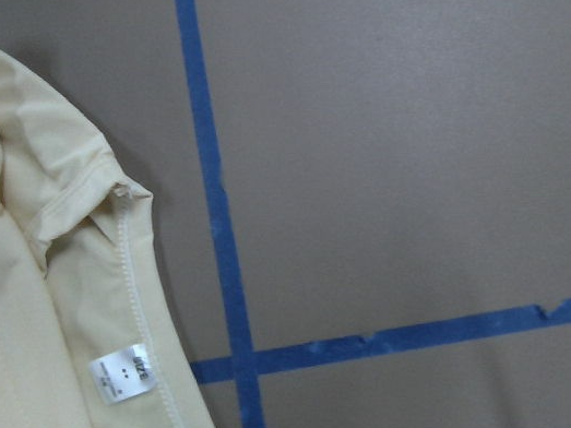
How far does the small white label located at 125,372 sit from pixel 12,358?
Roughly 4.8 cm.
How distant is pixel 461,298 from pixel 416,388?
Looks like 4.2 cm.
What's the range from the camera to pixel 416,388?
The depth is 20.9 cm.
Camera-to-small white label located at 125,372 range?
I'd say 22.0 cm.
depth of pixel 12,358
I'd estimate 21.7 cm.
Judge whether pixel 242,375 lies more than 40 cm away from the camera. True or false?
false
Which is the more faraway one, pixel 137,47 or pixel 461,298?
It's pixel 137,47.
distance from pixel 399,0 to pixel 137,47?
~13.1 cm
